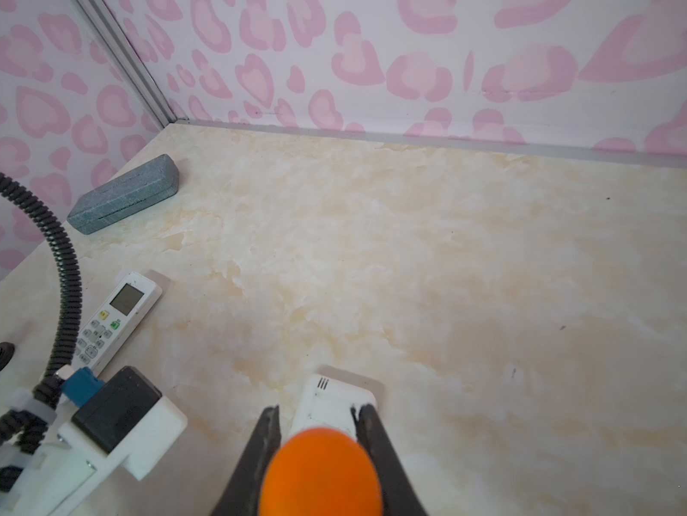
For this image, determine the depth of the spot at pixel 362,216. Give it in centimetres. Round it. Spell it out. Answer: thirty-one centimetres
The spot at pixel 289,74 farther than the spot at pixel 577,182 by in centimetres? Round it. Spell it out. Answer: thirteen centimetres
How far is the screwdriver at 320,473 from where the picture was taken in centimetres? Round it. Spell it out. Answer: six centimetres
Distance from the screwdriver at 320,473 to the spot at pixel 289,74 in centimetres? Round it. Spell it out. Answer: forty-six centimetres
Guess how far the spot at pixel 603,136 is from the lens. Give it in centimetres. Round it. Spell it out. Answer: thirty-one centimetres
